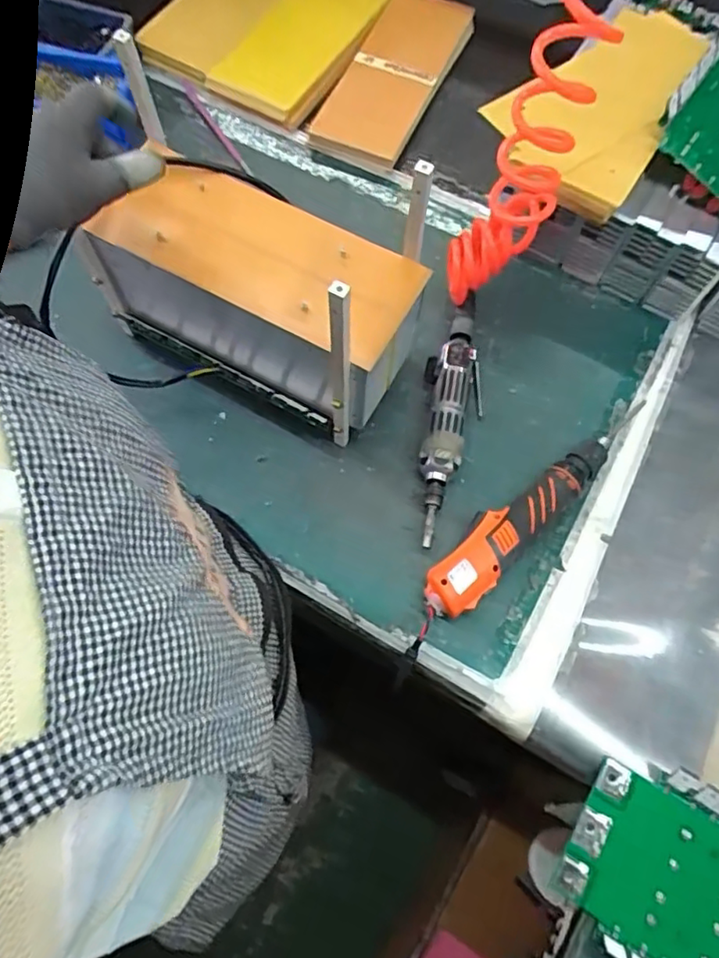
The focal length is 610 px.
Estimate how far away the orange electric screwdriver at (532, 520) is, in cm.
58.5
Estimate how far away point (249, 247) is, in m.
0.47
